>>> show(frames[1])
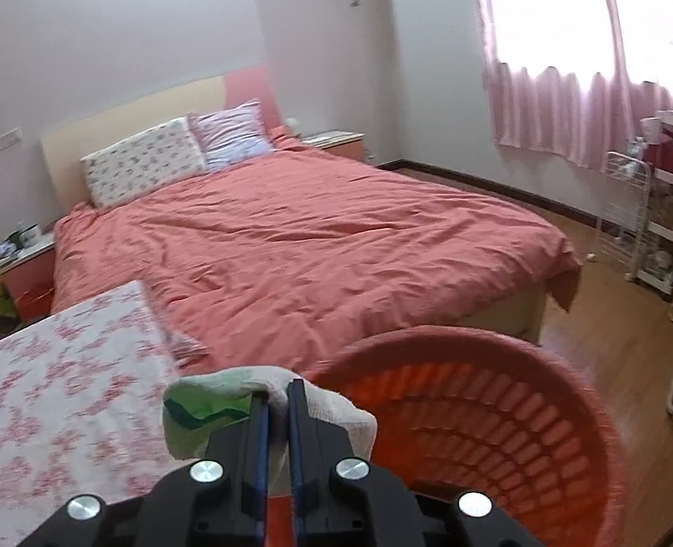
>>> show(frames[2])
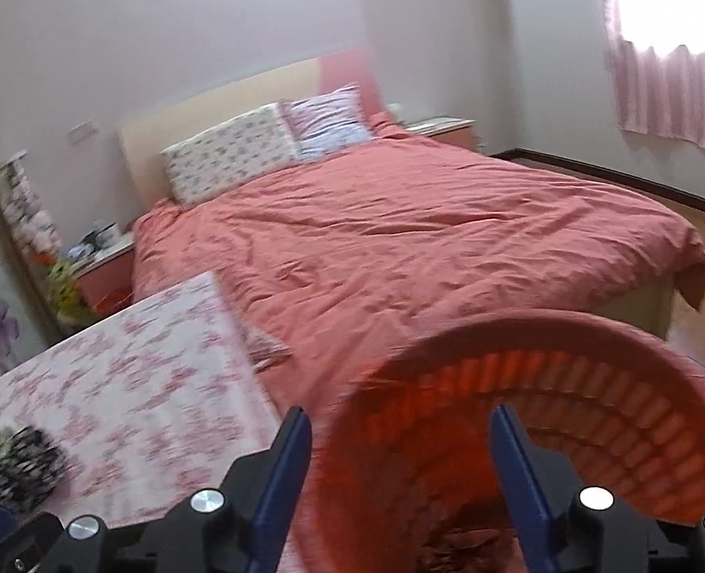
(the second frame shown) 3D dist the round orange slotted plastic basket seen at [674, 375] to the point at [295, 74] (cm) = 246.1
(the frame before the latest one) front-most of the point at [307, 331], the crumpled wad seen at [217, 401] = crumpled wad seen at [217, 401]
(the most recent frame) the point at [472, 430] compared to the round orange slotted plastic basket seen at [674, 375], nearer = round orange slotted plastic basket seen at [674, 375]
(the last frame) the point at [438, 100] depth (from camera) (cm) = 271.2
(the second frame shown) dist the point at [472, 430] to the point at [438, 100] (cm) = 276.6
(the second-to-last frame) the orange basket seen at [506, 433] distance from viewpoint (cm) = 34.0
